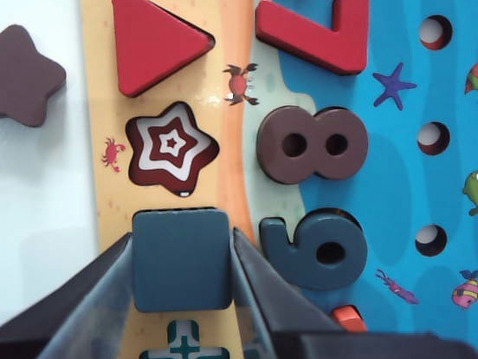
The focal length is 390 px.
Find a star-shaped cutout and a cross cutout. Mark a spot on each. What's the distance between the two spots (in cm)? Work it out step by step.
Star-shaped cutout: at (171, 146), depth: about 14.1 cm
Cross cutout: at (184, 357), depth: about 15.1 cm
Gap in the image plane: about 8.0 cm
Depth gap = 15.1 - 14.1 = 1.0 cm
Straight-line distance = sqrt(gap in the image plane^2 + depth gap^2) = sqrt(8.0^2 + 1.0^2) = 8.1 cm
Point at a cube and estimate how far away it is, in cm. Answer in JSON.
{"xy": [182, 257], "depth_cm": 12.0}
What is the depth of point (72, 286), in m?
0.090
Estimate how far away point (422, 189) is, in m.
0.141
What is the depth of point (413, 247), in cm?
14.4
